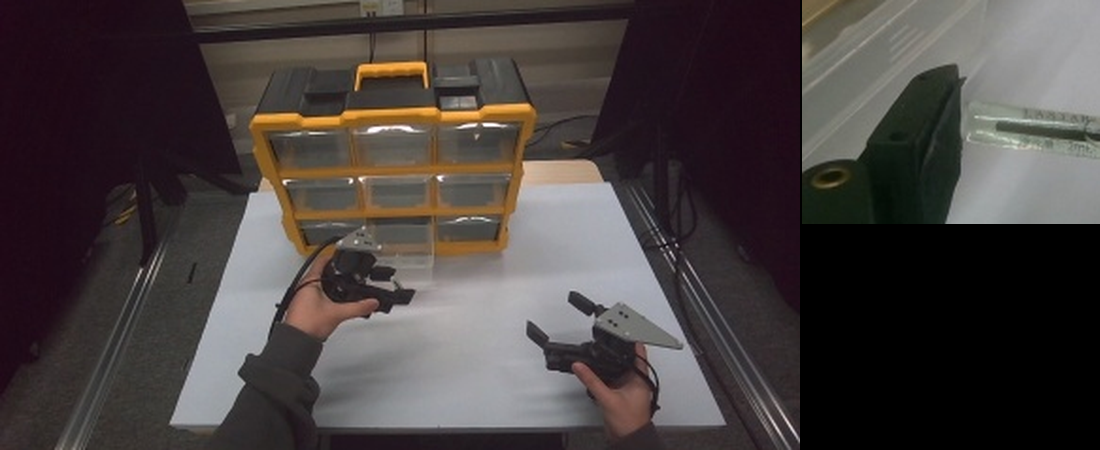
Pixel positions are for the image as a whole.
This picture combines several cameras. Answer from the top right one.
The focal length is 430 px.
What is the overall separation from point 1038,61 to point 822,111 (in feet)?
0.48

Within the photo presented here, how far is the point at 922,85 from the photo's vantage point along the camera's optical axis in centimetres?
9.3

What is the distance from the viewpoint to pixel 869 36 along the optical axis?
110 millimetres

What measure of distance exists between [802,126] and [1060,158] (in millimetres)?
133

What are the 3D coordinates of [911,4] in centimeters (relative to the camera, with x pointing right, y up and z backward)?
(-1.0, 2.8, -11.4)

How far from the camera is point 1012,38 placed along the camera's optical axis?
23.5 centimetres

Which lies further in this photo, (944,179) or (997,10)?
(997,10)

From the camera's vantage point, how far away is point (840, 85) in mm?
109

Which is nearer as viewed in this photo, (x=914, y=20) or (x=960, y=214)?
(x=914, y=20)

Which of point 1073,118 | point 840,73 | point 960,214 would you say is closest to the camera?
point 1073,118

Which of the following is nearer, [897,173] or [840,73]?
[897,173]

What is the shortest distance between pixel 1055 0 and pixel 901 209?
8.07 inches

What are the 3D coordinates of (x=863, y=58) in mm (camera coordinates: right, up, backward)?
(-21, 14, -111)

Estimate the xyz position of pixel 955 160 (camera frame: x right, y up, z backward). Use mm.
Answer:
(1, -10, -94)

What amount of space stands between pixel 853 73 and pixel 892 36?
14 mm

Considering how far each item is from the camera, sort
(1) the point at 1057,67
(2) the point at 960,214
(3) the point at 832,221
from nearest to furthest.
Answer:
(3) the point at 832,221 < (2) the point at 960,214 < (1) the point at 1057,67

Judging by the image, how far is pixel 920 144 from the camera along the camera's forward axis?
73 millimetres

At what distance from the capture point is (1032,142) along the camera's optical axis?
86 mm

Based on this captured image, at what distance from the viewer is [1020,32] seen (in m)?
0.24

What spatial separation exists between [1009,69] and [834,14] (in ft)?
0.32

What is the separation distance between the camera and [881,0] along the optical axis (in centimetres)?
24.4

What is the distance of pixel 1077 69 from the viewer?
8.95 inches

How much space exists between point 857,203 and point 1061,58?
0.611 ft
